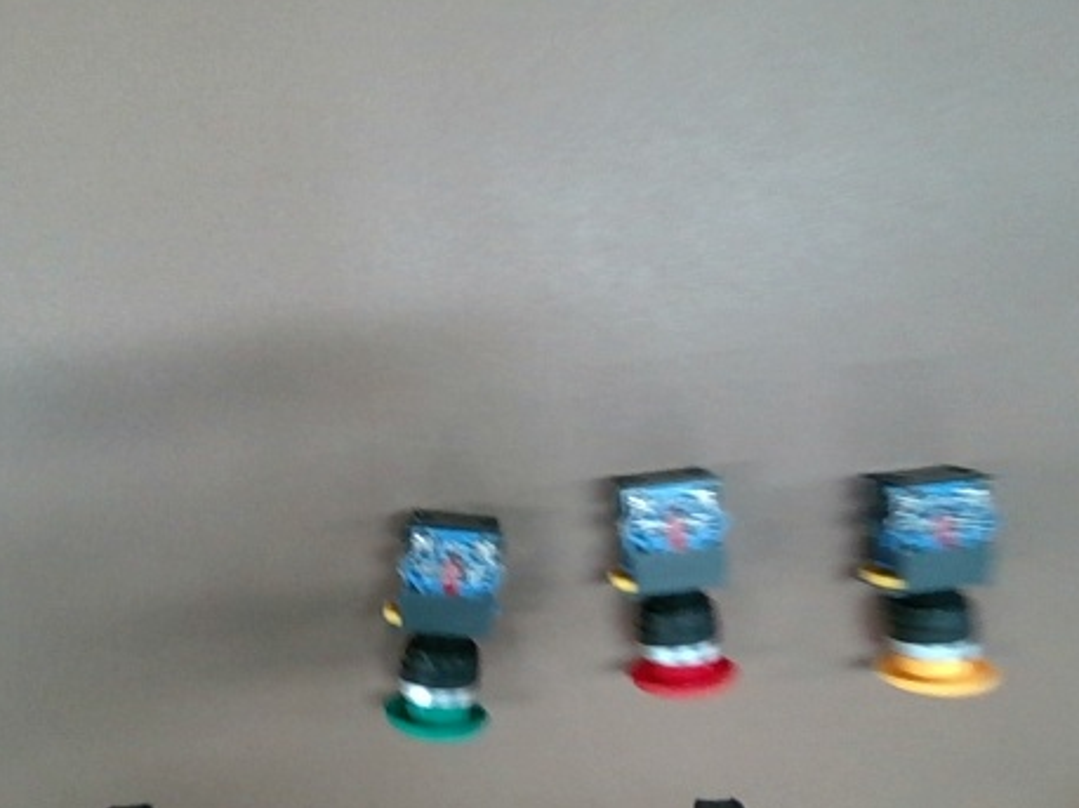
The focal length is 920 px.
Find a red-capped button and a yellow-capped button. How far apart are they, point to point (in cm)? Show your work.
Red-capped button: at (674, 583), depth ≈ 30.9 cm
Yellow-capped button: at (934, 583), depth ≈ 31.0 cm
Difference in the image plane ≈ 8.9 cm
Depth difference = 31.0 − 30.9 = 0.1 cm
Total distance = √(difference in the image plane² + depth difference²) = √(8.9² + 0.1²) = 8.9 cm
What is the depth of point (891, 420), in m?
0.33
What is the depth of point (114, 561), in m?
0.34
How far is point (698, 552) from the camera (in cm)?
30.7
